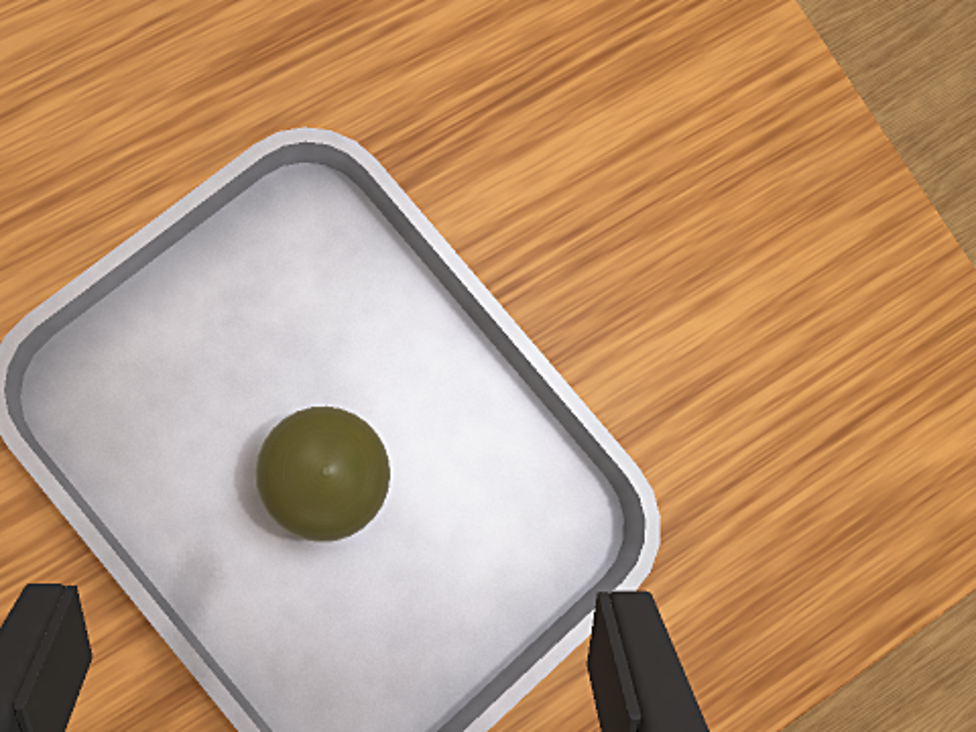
(1) How far apart are the jaw tips and the ball (inches)? Return JSON.
Solution: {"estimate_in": 8.5}
(2) Measure the sideways offset of pixel x=220, y=423 from the jaws. Give it in inches. Return JSON. Positive means right.
Solution: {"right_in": -2.7}
(3) For this frame, decide whether the end effector is aligned with pixel x=564, y=196 to within 2 inches. Return JSON.
Solution: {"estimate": false}
(4) To grab pixel x=135, y=375, do I steer left or right? Return JSON.
Solution: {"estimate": "left"}
(5) I want to know how far the tray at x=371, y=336 is from the camera. Give it in inches. Return JSON.
Solution: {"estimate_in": 17.1}
